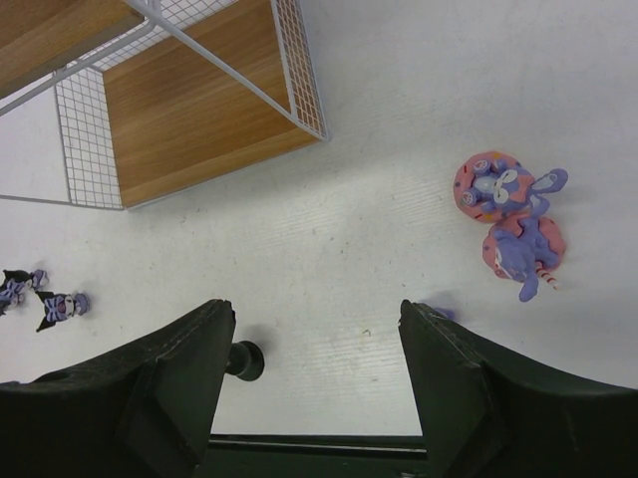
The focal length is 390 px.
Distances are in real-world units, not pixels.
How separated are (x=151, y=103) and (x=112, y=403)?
1.662ft

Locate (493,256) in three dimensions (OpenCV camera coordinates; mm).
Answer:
(149, 16, 330)

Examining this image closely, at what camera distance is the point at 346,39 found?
412 mm

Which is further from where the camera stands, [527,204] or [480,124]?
[480,124]

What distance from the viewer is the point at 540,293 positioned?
1.123 feet

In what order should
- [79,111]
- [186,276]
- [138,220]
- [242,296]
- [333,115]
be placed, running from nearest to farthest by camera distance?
[333,115], [242,296], [186,276], [138,220], [79,111]

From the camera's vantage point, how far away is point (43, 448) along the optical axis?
2.08 inches

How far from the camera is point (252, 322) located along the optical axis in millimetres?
453

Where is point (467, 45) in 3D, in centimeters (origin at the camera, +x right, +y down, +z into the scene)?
(14.2, -18.2, 36.7)

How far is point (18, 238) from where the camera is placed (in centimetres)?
61.4

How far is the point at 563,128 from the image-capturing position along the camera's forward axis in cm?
33.6

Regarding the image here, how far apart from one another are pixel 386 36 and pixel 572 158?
212 mm

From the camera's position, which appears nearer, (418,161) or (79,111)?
(418,161)

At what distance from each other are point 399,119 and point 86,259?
46.9 centimetres

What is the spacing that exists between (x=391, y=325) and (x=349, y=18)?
322mm

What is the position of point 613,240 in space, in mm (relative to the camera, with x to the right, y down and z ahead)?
(246, 2, 322)

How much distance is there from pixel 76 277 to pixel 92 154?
0.18 metres

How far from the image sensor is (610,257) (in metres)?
0.32

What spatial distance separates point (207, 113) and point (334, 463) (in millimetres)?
418

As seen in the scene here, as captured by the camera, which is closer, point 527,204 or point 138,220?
point 527,204

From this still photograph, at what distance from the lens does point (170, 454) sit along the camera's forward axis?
8.8cm

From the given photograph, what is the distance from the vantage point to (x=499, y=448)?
6.7 cm

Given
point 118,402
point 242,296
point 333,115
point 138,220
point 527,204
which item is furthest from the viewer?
point 138,220
